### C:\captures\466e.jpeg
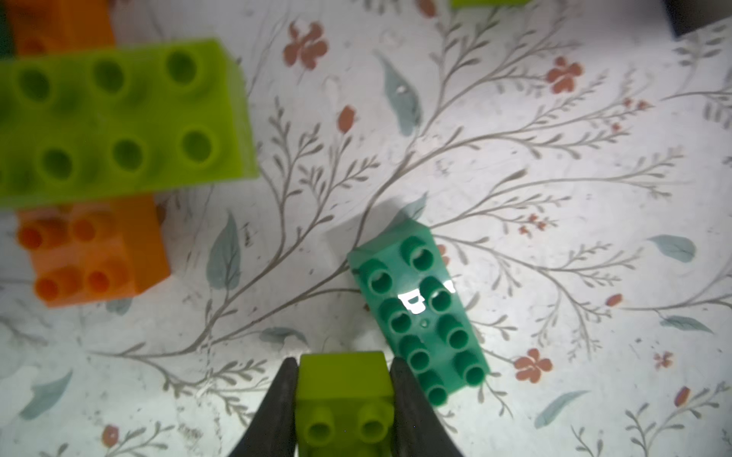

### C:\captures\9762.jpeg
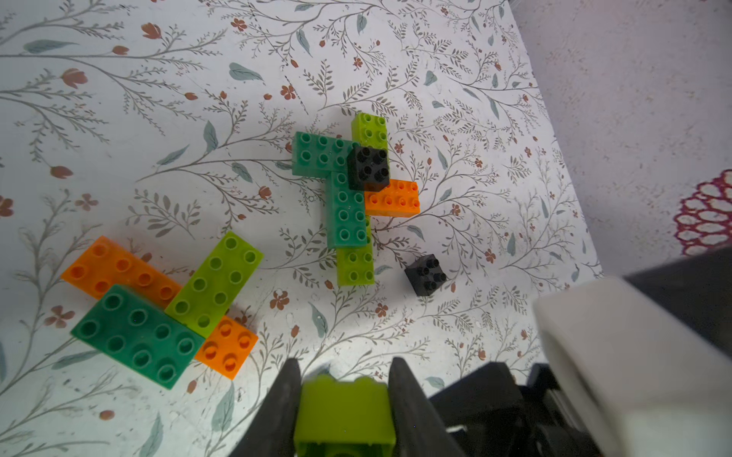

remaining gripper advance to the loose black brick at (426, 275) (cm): 16.2
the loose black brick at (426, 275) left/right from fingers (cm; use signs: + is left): -8.4
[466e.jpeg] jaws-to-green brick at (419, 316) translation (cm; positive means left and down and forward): -2.6, -1.8, +0.7
